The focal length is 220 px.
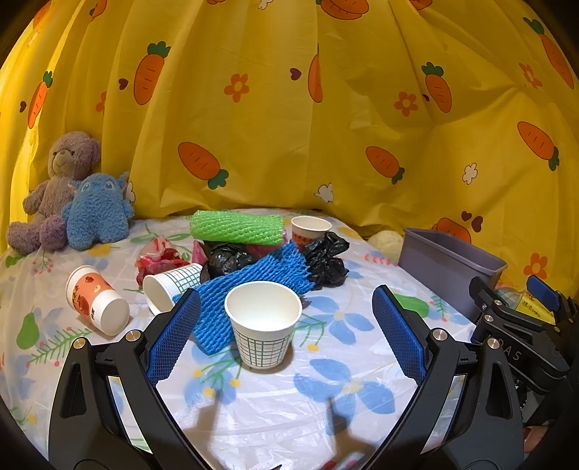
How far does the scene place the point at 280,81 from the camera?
424mm

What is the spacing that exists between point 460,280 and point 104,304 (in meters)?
0.51

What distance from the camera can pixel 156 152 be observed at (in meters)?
0.41

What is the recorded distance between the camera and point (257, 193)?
58.4 centimetres

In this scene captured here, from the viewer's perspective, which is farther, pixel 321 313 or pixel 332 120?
pixel 332 120

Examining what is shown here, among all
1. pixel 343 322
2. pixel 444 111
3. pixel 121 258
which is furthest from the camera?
pixel 444 111

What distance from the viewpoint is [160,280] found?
8.27 inches

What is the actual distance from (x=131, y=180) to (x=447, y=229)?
0.90m

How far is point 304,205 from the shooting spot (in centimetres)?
61.1

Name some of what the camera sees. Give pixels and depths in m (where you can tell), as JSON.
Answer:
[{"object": "white checked paper cup", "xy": [263, 324], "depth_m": 0.212}, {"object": "blue foam net", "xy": [250, 270]}, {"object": "purple bear", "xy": [54, 191]}, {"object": "tipped checked cup", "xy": [170, 287], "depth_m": 0.214}, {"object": "blue plush", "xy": [98, 211], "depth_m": 0.352}, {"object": "yellow carrot curtain", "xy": [290, 108], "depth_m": 0.456}]

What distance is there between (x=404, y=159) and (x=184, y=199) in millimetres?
685

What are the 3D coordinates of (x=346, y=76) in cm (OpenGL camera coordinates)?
(18.2, 46.6, -53.2)

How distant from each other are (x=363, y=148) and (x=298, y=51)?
13.84 inches

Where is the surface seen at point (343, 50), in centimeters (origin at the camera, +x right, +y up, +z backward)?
(17.0, 53.8, -48.0)

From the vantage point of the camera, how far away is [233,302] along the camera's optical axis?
0.641ft

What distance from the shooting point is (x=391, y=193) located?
0.69 meters

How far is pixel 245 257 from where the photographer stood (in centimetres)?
26.0

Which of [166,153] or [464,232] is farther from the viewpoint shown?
[464,232]
